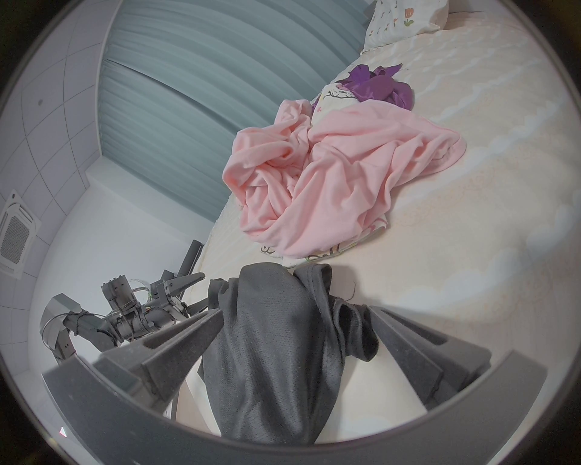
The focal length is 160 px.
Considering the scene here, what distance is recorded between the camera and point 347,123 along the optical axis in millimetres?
126

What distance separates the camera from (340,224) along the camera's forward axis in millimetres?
109

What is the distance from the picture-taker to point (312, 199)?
0.407ft

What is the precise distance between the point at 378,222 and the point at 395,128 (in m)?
0.09

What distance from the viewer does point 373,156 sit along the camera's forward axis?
0.12m

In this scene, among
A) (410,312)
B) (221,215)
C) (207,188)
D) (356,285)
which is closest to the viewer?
(410,312)

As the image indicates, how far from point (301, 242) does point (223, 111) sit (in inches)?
65.76

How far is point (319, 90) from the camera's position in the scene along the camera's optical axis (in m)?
0.96

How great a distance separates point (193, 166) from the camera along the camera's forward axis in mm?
1723

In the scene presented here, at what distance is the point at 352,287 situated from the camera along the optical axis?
0.12 meters

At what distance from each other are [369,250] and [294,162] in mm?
111

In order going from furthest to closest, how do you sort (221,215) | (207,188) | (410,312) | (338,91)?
(207,188) > (221,215) > (338,91) > (410,312)

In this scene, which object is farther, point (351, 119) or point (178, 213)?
point (178, 213)

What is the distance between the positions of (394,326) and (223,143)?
1.87m

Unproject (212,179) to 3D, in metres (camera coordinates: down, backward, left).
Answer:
(-0.704, -1.881, 1.018)

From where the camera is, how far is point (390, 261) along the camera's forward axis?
0.331 ft

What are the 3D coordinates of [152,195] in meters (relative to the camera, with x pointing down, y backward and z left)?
(-0.626, -2.058, 2.303)

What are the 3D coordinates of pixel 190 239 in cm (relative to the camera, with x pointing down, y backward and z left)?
(10.7, -236.9, 167.5)

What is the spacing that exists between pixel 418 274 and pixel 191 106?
6.347 ft

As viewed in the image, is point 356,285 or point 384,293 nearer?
point 384,293

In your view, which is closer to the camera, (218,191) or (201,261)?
(201,261)

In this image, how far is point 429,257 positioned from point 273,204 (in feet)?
0.45

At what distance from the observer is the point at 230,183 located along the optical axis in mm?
160
